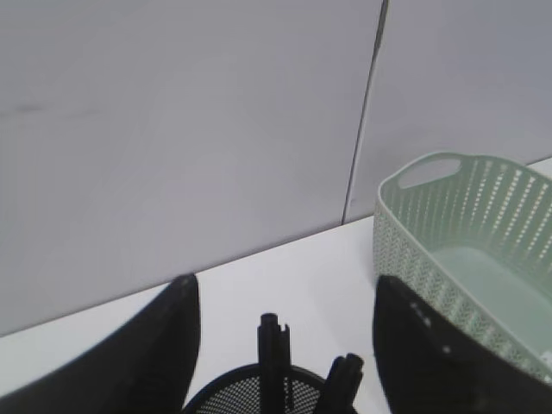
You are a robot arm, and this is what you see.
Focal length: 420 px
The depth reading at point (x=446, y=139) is 16.8 inches.
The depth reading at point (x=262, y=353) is 7.4 inches.
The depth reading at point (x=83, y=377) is 2.8 inches.
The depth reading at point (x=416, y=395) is 3.5 inches.
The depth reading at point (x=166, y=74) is 10.1 inches.
